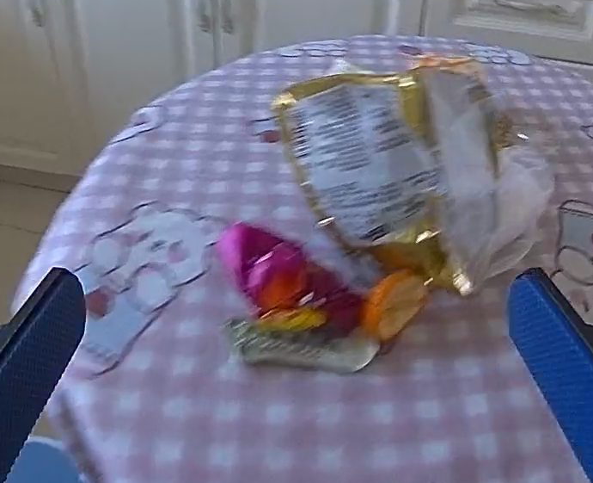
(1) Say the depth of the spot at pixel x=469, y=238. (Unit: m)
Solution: 0.209 metres
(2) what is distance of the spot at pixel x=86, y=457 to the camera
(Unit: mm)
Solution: 233 millimetres
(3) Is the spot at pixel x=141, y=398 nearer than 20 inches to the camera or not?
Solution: yes
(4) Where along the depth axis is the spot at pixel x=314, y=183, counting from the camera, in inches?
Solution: 10.7 inches
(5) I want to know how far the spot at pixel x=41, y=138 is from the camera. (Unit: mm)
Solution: 1273 millimetres
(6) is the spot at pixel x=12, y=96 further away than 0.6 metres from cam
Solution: yes
